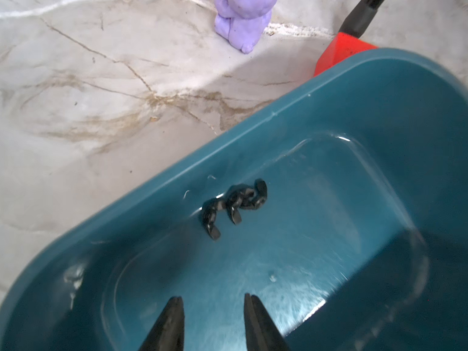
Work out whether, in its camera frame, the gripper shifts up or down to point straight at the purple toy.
Up

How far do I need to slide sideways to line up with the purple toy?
Right: 1.9 cm

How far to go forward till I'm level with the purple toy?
11.5 cm

